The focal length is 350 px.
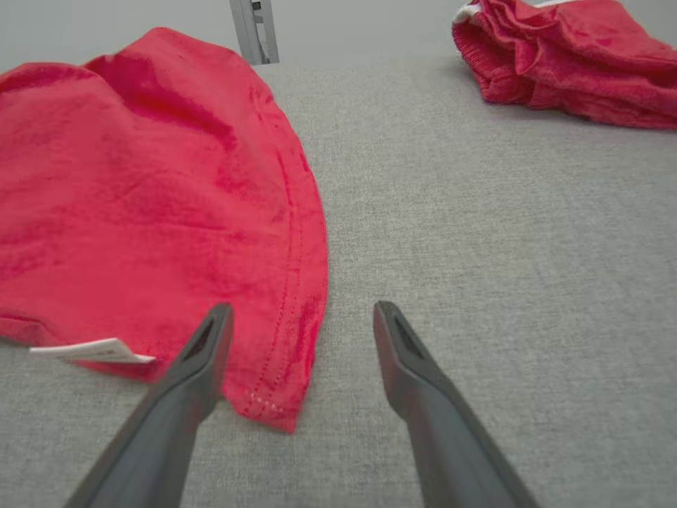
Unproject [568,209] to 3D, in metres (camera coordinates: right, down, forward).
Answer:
(0.101, -0.019, 0.164)

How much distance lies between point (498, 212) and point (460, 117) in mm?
95

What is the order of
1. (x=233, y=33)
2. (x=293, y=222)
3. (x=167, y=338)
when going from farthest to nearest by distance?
(x=233, y=33) → (x=293, y=222) → (x=167, y=338)

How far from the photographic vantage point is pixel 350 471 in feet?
0.335

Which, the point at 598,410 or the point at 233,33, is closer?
the point at 598,410

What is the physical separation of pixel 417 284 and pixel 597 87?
0.563 ft

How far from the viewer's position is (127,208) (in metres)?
0.156

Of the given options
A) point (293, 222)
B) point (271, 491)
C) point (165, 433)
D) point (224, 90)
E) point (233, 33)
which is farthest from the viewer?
point (233, 33)

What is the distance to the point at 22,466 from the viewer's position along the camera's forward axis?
0.102 meters

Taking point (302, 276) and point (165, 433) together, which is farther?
point (302, 276)

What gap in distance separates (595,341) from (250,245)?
0.420 ft

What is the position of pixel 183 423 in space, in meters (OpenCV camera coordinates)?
(-0.031, 0.034, 0.067)

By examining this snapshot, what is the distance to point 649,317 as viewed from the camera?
12.7 cm

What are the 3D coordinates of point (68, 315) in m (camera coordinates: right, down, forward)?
(-0.107, 0.025, 0.125)

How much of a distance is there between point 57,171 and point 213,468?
0.554 ft

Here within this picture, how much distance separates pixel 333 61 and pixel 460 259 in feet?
0.902

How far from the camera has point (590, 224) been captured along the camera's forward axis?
0.158m

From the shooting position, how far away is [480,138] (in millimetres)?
209

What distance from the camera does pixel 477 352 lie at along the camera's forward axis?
123mm

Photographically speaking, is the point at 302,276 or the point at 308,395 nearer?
the point at 308,395

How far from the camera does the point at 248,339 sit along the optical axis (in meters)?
0.118

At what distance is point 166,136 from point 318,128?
94mm

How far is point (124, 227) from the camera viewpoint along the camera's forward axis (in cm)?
15.2
